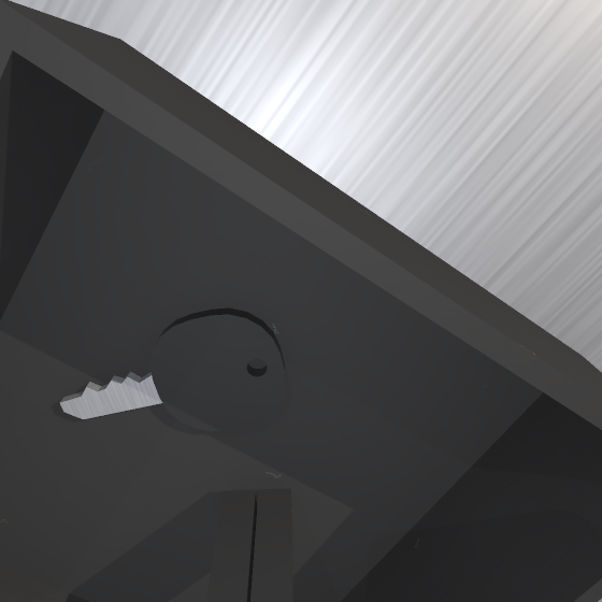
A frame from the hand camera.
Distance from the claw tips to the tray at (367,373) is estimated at 1.6 inches.
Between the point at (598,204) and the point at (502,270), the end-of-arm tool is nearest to the point at (502,270).
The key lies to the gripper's left.
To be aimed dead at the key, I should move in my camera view up.
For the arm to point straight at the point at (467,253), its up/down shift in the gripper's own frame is 2.2 inches up.
